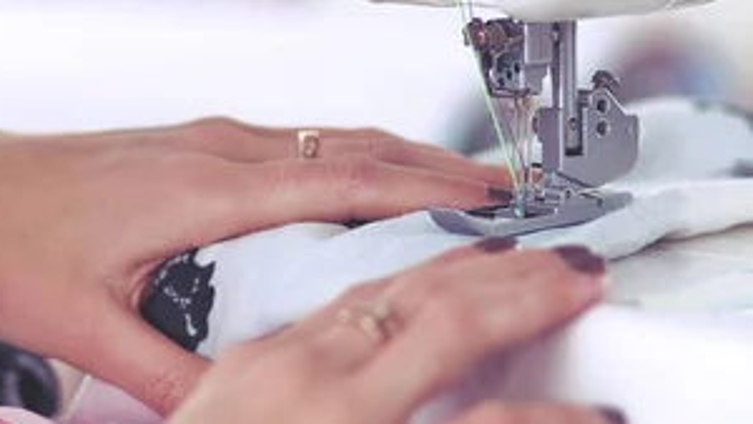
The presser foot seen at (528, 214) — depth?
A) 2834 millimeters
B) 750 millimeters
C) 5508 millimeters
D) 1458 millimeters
B) 750 millimeters
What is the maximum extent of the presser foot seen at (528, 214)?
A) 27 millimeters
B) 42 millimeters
B) 42 millimeters
